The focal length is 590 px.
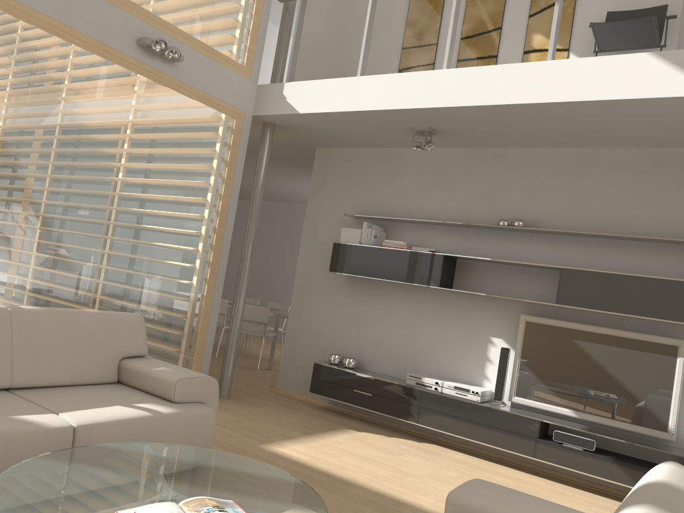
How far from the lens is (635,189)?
4.70m

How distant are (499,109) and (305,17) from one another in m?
3.46

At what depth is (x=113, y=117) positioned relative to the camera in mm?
4441

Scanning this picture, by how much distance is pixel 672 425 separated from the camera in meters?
4.27

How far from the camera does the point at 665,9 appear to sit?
15.2ft

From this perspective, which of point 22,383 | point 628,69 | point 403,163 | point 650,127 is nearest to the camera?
point 22,383

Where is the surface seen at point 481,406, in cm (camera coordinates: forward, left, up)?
(485, -115, -123)

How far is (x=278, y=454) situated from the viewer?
415 centimetres

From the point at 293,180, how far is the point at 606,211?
5.06 m

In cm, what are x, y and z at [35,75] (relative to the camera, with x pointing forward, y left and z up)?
(394, 204, 120)

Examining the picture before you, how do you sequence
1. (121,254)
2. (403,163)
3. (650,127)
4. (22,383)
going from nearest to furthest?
(22,383)
(650,127)
(121,254)
(403,163)

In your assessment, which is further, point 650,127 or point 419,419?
point 419,419

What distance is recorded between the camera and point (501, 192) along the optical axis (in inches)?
209

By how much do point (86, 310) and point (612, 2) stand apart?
477 cm

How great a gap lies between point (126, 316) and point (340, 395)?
247cm

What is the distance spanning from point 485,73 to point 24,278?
3.55 meters

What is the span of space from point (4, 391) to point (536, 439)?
12.0ft

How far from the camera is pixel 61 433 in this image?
265cm

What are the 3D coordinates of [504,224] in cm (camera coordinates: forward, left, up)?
(513, -141, 28)

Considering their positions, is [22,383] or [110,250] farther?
[110,250]

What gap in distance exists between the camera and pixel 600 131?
448 centimetres

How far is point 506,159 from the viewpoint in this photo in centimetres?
533

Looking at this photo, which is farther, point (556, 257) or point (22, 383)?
point (556, 257)
